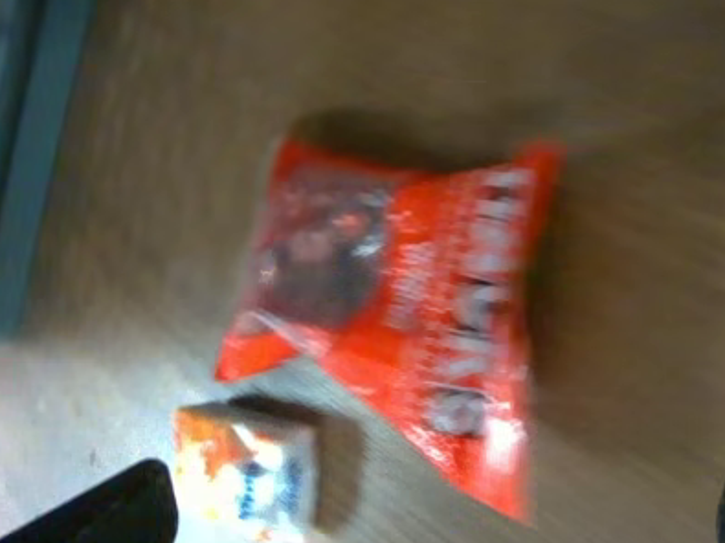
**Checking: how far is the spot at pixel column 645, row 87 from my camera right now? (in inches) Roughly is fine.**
Approx. 7 in

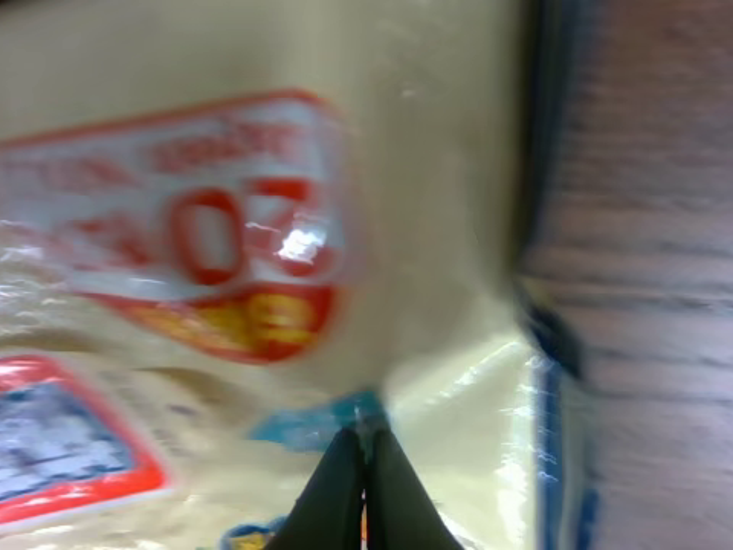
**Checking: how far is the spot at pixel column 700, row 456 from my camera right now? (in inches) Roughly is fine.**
Approx. 4 in

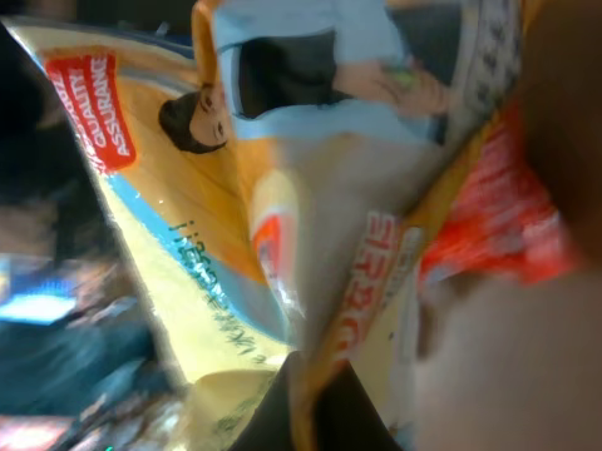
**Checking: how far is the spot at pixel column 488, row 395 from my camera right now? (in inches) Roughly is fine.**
Approx. 11 in

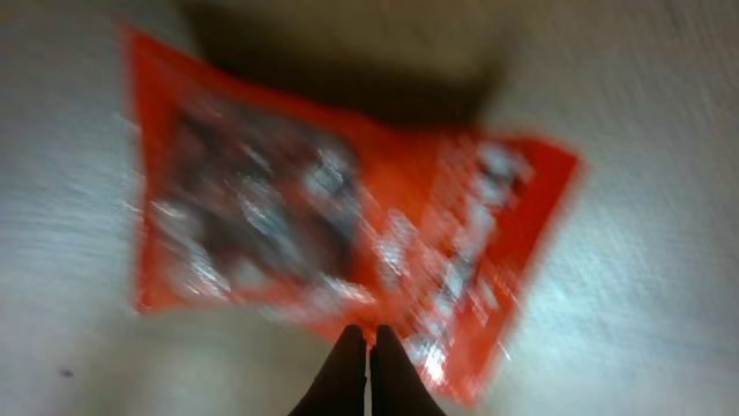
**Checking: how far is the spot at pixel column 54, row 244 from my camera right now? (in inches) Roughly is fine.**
Approx. 8 in

